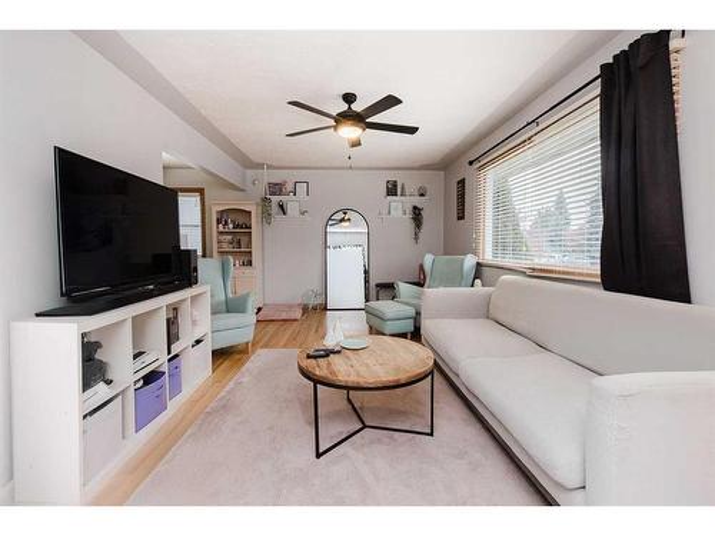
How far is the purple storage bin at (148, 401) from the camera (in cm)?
198.4
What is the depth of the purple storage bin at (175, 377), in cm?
234.2
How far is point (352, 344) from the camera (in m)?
2.166
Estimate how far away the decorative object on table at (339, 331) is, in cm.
221.7
